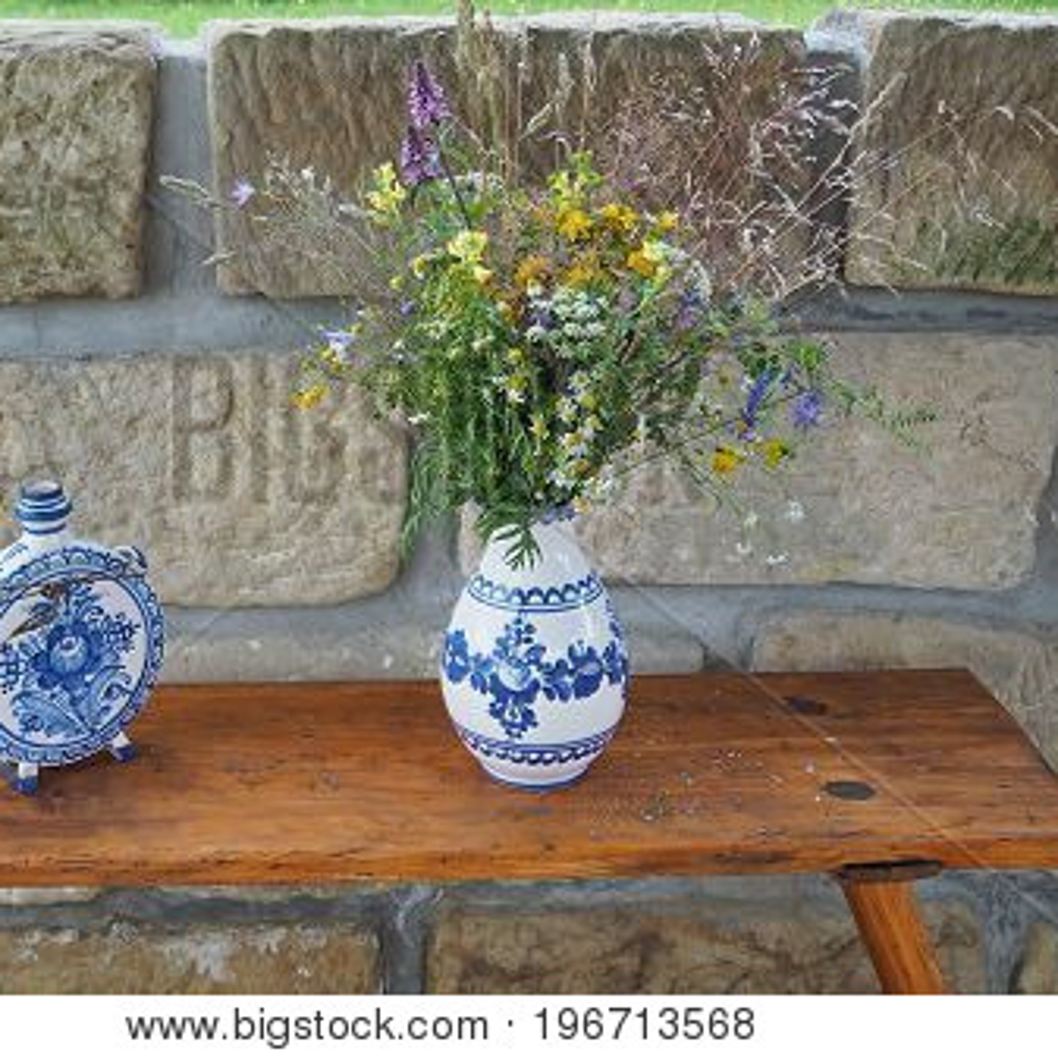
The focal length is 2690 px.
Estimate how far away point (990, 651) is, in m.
2.113
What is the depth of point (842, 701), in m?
2.027
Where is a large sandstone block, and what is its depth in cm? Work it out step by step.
Location: (368, 114)
Endpoints: (218, 145), (795, 32)
Size in pixels = sqrt((795 - 218)^2 + (145 - 32)^2) = 588 px
Actual size ≈ 42.5 cm
Distance from the camera = focal length * actual size / size in pixels = 2690 * 42.5 / 588 = 194.4 cm
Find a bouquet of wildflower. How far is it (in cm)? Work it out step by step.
Location: (560, 306)
Endpoints: (265, 224), (899, 419)
Size in pixels = sqrt((899 - 265)^2 + (419 - 224)^2) = 663 px
Actual size ≈ 43.5 cm
Distance from the camera = focal length * actual size / size in pixels = 2690 * 43.5 / 663 = 176.5 cm
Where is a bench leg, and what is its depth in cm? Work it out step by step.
Location: (893, 933)
Endpoints: (864, 880), (924, 993)
Size in pixels = sqrt((924 - 864)^2 + (993 - 880)^2) = 128 px
Actual size ≈ 9.1 cm
Distance from the camera = focal length * actual size / size in pixels = 2690 * 9.1 / 128 = 191.2 cm
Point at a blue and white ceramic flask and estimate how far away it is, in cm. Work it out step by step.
Location: (51, 645)
Endpoints: (32, 792), (61, 488)
Size in pixels = sqrt((61 - 32)^2 + (792 - 488)^2) = 305 px
Actual size ≈ 21.1 cm
Distance from the camera = focal length * actual size / size in pixels = 2690 * 21.1 / 305 = 186.1 cm
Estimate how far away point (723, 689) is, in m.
2.041
